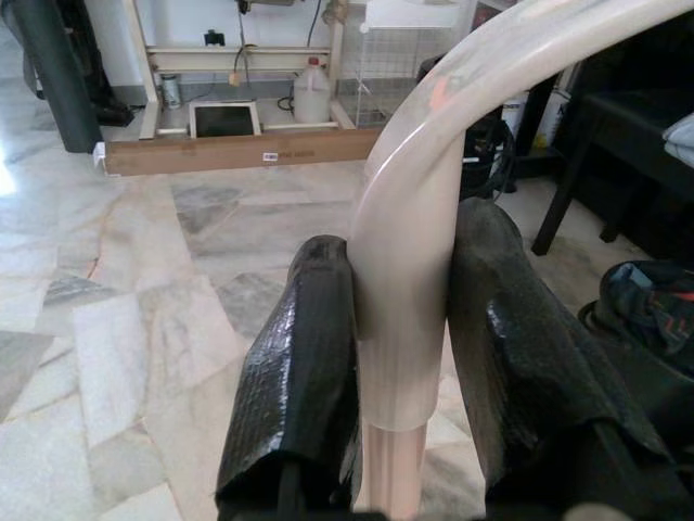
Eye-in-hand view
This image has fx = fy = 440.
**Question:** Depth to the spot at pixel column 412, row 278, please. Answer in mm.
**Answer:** 81 millimeters

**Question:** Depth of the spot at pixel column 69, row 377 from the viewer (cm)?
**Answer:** 86.7 centimeters

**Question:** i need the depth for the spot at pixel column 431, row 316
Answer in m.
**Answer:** 0.089 meters

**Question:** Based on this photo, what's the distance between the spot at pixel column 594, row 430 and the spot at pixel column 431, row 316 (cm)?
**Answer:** 3.3 centimeters

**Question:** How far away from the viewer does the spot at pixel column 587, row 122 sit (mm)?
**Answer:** 1050 millimeters

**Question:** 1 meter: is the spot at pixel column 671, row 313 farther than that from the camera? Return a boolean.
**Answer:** false

